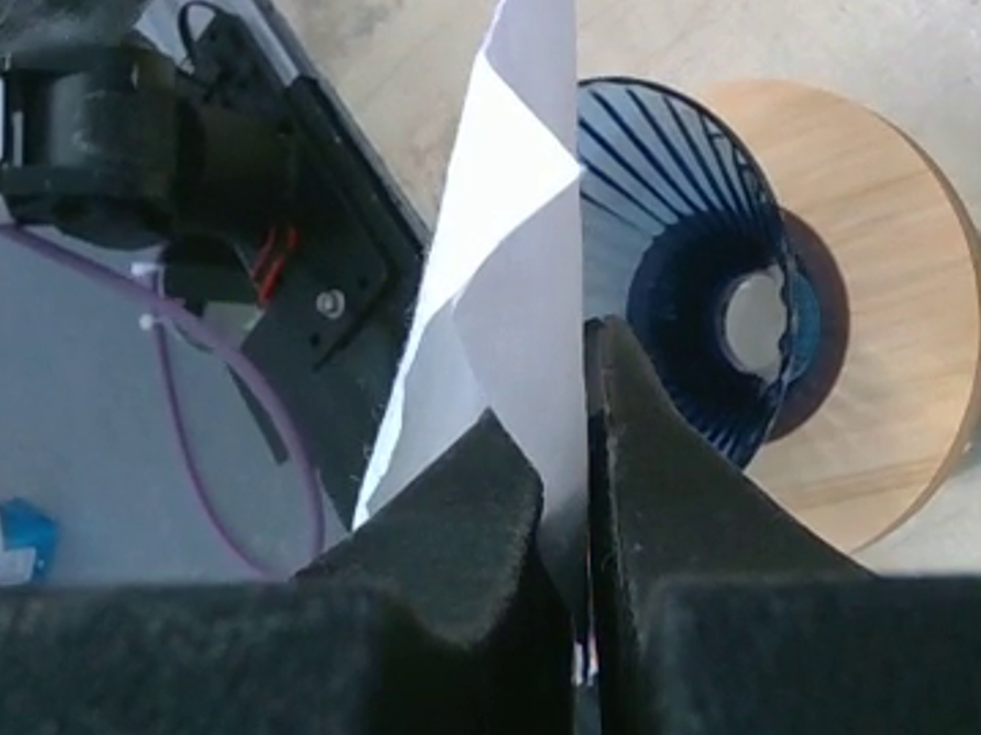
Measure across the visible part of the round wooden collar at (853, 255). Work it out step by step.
True span ~ 10.2 cm
Opposite edges: (832, 94), (889, 530)
Span in the image = sqrt((889 - 832)**2 + (530 - 94)**2) = 440 px
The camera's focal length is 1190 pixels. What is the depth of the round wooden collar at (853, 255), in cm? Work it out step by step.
Distance = focal length * true span / span in the image = 1190 * 10.2 / 440 = 27.6 cm
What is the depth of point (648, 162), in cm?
27.5
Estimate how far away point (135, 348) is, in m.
0.665
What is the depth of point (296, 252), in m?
0.581
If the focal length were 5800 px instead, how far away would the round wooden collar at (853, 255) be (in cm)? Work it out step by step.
Distance = focal length * true span / span in the image = 5800 * 10.2 / 440 = 134.5 cm
